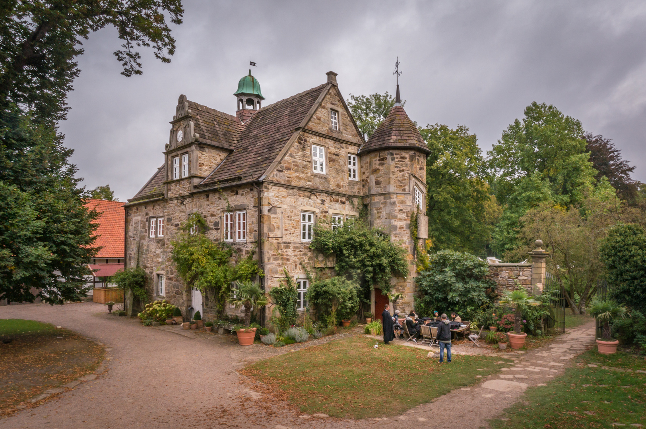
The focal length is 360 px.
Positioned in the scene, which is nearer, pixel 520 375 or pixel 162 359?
pixel 520 375

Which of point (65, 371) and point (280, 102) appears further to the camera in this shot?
point (280, 102)

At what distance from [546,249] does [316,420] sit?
62.5 ft

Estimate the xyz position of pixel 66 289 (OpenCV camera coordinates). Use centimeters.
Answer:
(-986, 288, 1367)

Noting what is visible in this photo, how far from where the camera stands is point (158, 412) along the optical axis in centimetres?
770

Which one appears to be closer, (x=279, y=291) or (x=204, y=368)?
(x=204, y=368)

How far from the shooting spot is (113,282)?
22.1m

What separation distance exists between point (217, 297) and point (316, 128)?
916 centimetres

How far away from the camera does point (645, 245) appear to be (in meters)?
11.5

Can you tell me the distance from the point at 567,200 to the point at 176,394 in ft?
89.9

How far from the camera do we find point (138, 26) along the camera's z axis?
14.2 meters

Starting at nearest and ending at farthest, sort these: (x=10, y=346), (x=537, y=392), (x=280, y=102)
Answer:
1. (x=537, y=392)
2. (x=10, y=346)
3. (x=280, y=102)

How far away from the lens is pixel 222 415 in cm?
746

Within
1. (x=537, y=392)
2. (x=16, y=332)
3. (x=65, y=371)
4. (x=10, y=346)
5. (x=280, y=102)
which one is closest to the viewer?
(x=537, y=392)

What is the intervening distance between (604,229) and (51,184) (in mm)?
24625

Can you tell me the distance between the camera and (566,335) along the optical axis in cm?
1466

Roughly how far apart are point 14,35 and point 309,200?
1329 cm

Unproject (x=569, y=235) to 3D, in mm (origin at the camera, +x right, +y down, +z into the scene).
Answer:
(13207, 1140, 19078)

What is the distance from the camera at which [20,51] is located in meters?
13.9

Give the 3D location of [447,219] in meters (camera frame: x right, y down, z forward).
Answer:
(9.20, 0.40, 26.41)

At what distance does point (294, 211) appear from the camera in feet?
51.4

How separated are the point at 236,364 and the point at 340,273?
7010mm

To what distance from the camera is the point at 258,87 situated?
2391 cm
